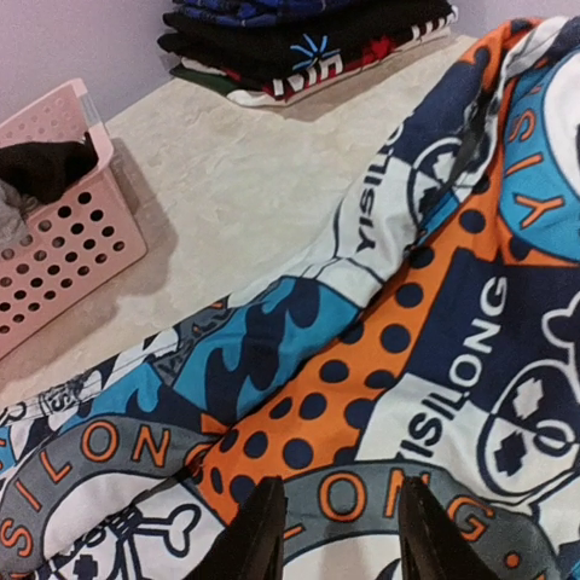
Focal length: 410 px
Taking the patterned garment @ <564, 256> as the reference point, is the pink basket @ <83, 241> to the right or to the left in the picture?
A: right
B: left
B

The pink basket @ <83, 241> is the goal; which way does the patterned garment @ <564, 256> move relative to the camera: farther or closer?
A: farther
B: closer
A

